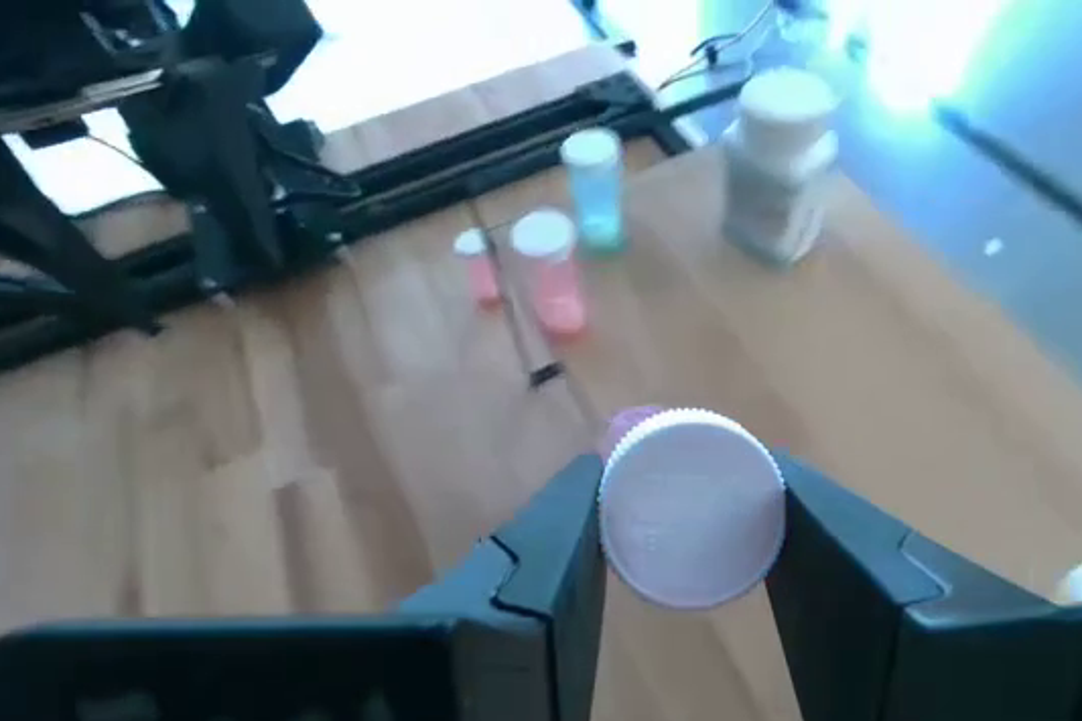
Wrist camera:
<question>Rotating the image by a full turn, which half holds the small white bottle near (x=780, y=141), right or left?</question>
<answer>right</answer>
<question>An arm moving in from the image's left side grabs the first object it reaches horizontally. Which is it, the pink bottle near (x=469, y=246) or the small white bottle near (x=780, y=141)?</question>
<answer>the pink bottle</answer>
